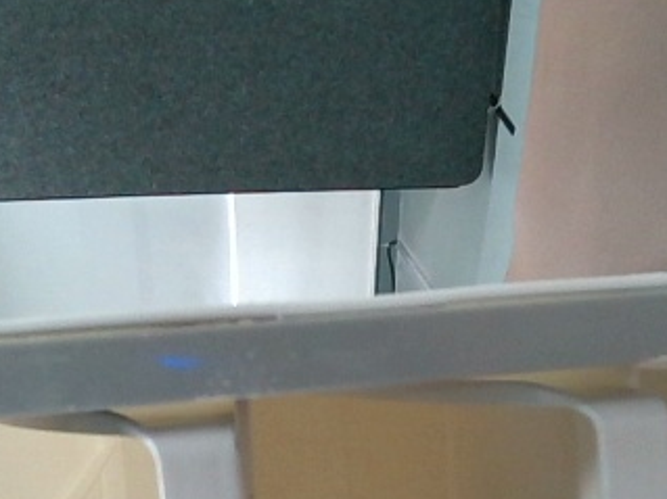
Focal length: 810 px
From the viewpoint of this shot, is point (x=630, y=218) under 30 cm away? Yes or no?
no
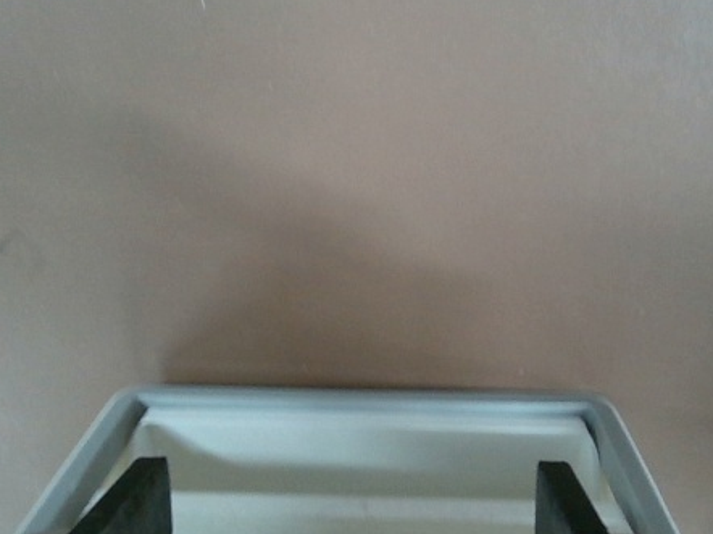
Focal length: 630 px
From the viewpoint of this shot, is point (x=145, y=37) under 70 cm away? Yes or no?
yes
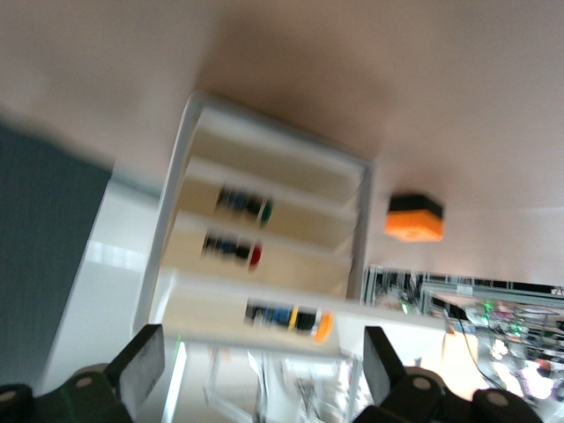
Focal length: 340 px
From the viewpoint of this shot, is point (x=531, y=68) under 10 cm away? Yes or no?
no
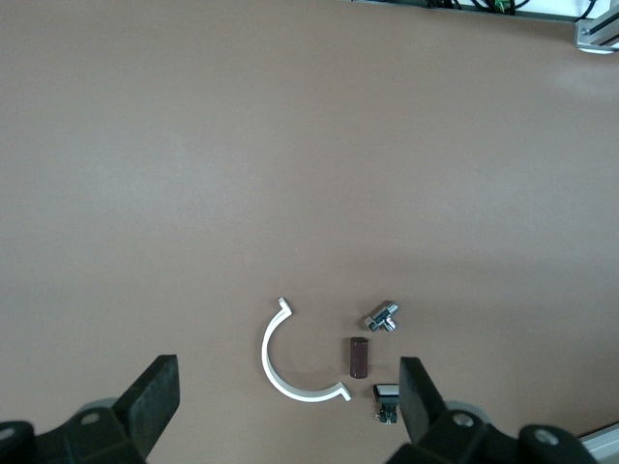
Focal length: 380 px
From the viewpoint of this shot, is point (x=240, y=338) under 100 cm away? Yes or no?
yes
